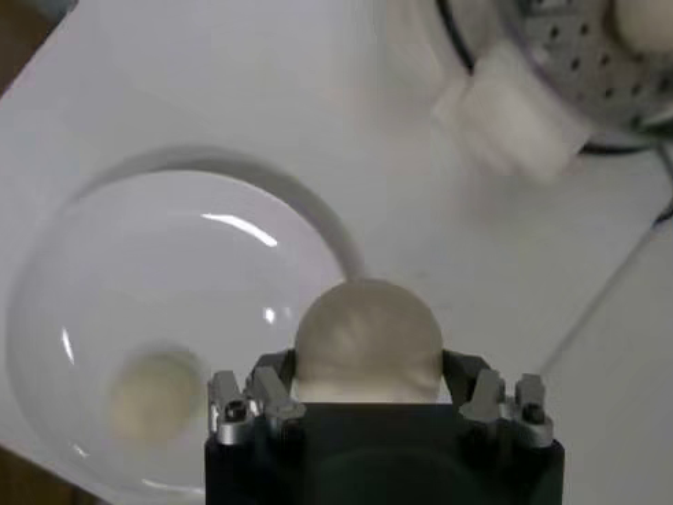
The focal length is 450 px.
- Distance of the plate at x=96, y=275 from camera < 300 mm? Answer yes or no.
- No.
- What is the distance between the camera and the spot at x=422, y=143?
- 462 mm.
- Tell me the distance between the camera and the spot at x=71, y=114.
- 393 mm.
- So how far away from us is the spot at x=361, y=251 in this picture?
- 465 mm.
